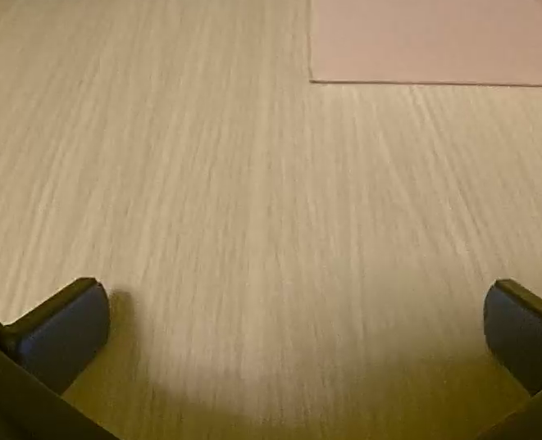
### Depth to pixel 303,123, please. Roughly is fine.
~225 mm

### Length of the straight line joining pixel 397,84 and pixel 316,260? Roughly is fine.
~98 mm

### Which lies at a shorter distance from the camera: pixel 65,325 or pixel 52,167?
Pixel 65,325

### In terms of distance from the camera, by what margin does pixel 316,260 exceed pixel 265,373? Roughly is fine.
~25 mm

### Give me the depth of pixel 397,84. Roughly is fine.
~241 mm

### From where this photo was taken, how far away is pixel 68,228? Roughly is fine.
~191 mm

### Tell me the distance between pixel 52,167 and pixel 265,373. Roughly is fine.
~111 mm

